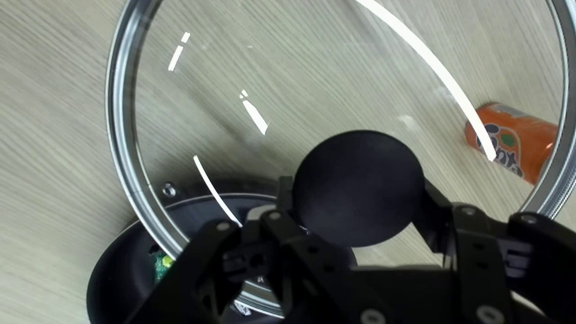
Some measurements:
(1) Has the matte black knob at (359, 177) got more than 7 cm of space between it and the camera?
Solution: Yes
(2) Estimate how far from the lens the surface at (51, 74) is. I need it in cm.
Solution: Estimated at 27.7 cm.
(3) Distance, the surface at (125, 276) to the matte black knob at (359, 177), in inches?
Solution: Straight line: 13.2 in.
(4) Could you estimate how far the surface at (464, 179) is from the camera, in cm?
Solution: The surface at (464, 179) sits about 41.0 cm away.
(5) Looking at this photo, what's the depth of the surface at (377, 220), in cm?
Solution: Roughly 14.7 cm.
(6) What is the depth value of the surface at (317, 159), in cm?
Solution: 14.4 cm from the camera.
